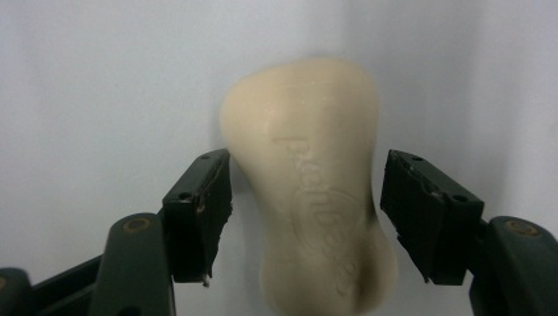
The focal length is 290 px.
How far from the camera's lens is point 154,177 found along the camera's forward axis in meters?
0.116

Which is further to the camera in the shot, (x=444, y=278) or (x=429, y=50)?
(x=429, y=50)

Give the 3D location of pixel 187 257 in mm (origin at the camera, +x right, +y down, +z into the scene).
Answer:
(-22, 24, 68)

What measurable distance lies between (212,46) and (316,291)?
0.304 feet

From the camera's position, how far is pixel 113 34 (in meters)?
0.103

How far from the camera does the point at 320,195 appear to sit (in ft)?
0.282

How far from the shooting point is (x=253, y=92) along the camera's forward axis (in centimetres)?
7.9

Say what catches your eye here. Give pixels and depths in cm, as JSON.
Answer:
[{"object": "cream soap bar", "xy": [309, 191], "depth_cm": 8.6}]

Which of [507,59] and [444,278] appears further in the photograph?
[507,59]

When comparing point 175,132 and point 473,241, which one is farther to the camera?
point 175,132

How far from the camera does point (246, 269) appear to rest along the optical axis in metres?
0.127

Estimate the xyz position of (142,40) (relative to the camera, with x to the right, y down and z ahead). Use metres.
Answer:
(-0.049, -0.043, 0.104)

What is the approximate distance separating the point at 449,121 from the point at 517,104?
28mm

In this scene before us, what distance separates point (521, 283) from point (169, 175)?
110 mm

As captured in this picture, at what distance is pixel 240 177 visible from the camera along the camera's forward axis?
0.116 meters

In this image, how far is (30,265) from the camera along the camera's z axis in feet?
0.406

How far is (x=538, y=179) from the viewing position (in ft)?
0.398

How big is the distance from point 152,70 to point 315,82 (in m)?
0.064
